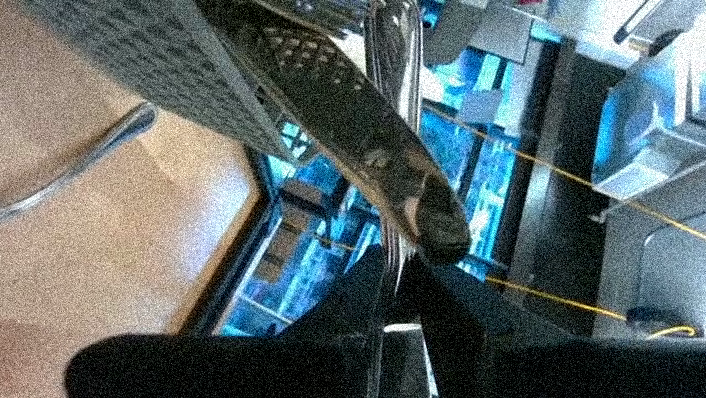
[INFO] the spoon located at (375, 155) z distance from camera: 0.08m
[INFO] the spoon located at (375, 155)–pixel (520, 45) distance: 4.10m
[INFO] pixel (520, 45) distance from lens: 3.52m
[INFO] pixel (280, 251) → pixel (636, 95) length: 3.70m
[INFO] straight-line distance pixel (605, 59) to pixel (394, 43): 5.10m
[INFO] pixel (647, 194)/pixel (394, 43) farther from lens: pixel (647, 194)
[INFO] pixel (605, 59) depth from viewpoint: 4.03m
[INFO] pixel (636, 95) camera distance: 3.40m
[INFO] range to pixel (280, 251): 3.25m
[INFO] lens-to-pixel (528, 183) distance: 3.61m
